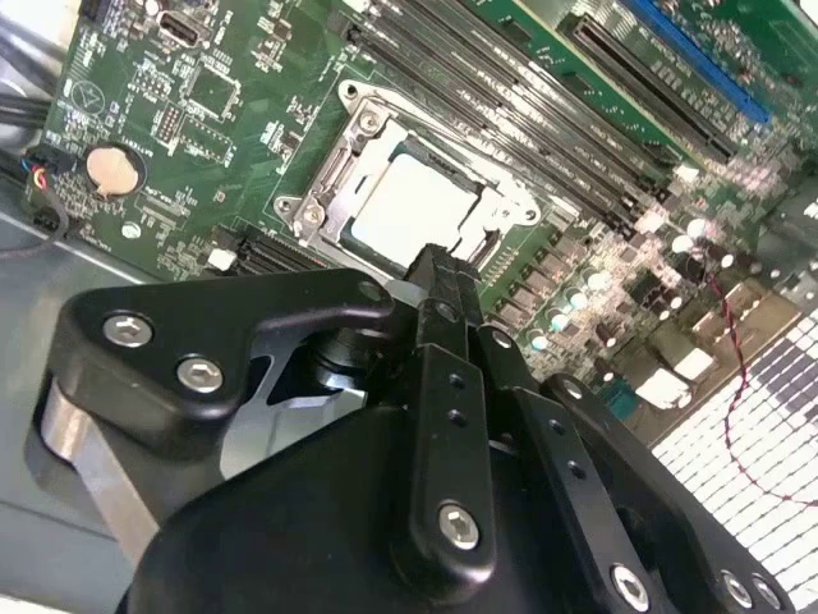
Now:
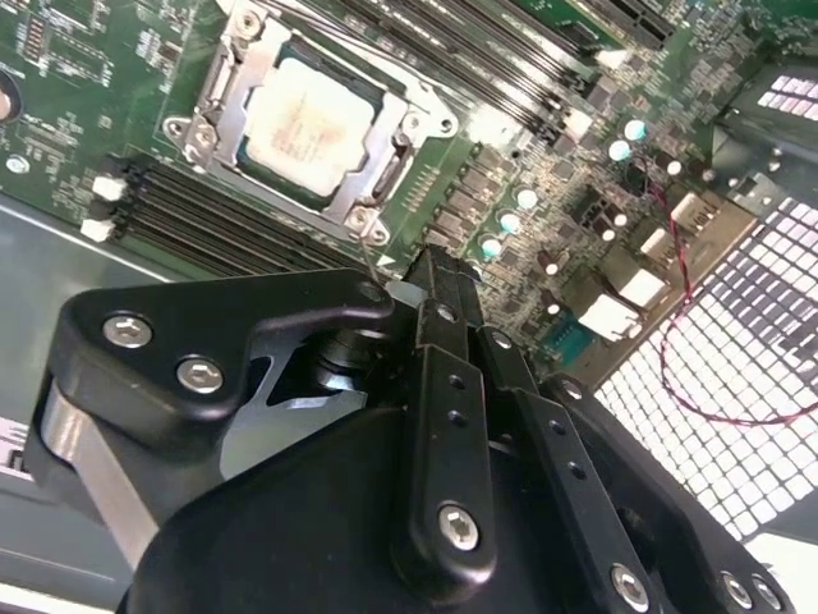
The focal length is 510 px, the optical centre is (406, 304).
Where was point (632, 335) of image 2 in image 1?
[681, 405]
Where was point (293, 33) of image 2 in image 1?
[409, 133]
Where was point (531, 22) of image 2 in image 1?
[617, 135]
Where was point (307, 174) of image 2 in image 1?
[402, 252]
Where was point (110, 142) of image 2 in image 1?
[220, 214]
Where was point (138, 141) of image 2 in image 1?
[248, 214]
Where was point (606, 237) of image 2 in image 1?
[662, 316]
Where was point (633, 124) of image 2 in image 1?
[694, 223]
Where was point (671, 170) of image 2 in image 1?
[725, 263]
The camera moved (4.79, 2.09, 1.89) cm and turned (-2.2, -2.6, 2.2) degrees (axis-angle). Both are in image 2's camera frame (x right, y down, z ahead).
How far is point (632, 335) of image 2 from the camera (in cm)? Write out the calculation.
Same point in image 1: (681, 405)
Lens distortion: small
Corrected for the turn = (681, 405) rotated by (2.2, 2.6, -2.2) degrees = (713, 376)
Parallax in x = 713 - 632 = 81 px
Pixels from centre = 713 - 406 = 307 px
Depth = (focal length * move right - pixels from centre * move ahead) / parallax = (510 * 4.79 - 307 * 1.89) / 81 = (2442.9 - 580.23) / 81 = 1862.67 / 81 = 23.0 cm
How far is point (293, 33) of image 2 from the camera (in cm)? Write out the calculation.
Same point in image 1: (409, 133)
Lens distortion: small
Corrected for the turn = (409, 133) rotated by (2.2, 2.6, -2.2) degrees = (425, 110)
Parallax in x = 425 - 293 = 132 px
Pixels from centre = 425 - 406 = 19 px
Depth = (focal length * move right - pixels from centre * move ahead) / parallax = (510 * 4.79 - 19 * 1.89) / 132 = (2442.9 - 35.91) / 132 = 2406.99 / 132 = 18.2 cm
